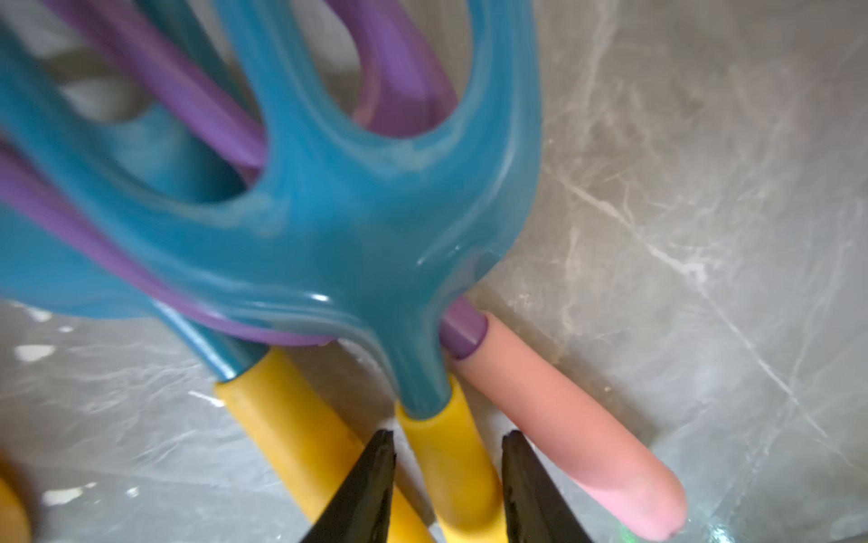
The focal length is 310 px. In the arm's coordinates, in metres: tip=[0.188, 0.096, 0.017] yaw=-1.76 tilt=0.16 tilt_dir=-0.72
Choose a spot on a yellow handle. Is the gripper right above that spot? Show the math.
Yellow handle: at (459, 472)
Where the gripper would land: (442, 447)
Error right in the image ~ 0.003 m
Error up in the image ~ 0.008 m (measured parallel to the ground, though from here the point appears below the landing spot)
Image right, in the arm's axes = (cos(yaw), sin(yaw)) = (cos(-1.76), sin(-1.76)) = (-0.188, -0.982)
Image up, in the arm's axes = (-sin(yaw), cos(yaw)) = (0.982, -0.188)
Move = error right * image right + error up * image up = 0.003 * (-0.188, -0.982) + 0.008 * (0.982, -0.188) = (0.007, -0.004) m
Target = tip + move = (0.188, 0.096) + (0.007, -0.004) = (0.195, 0.092) m
Length of the move = sqrt(0.007**2 + (-0.004)**2) = 0.008 m
Lined up (within 0.02 m)? 0.008 < 0.02, so yes
